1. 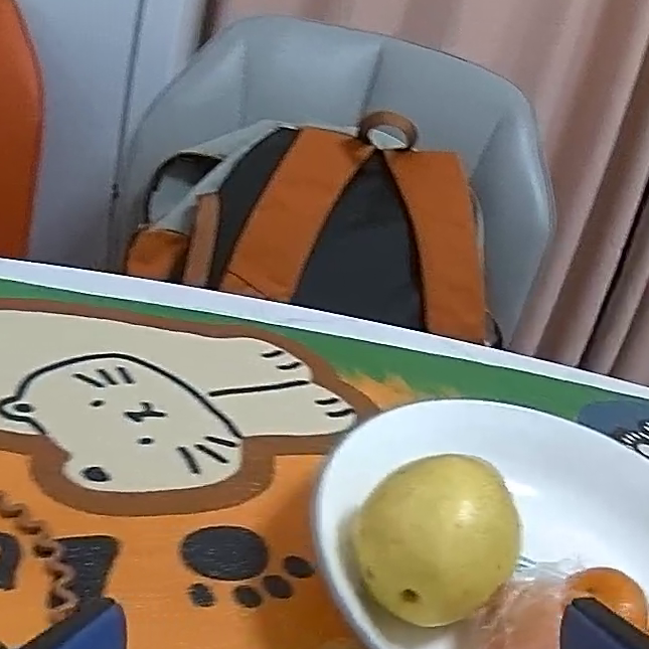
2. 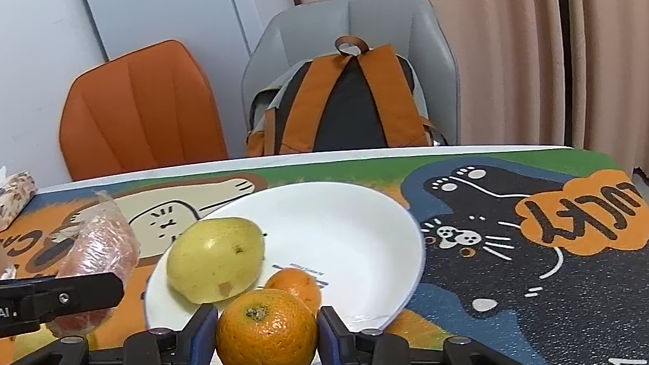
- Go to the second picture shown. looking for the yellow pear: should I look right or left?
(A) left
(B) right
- A
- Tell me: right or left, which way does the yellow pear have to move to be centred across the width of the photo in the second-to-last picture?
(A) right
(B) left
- B
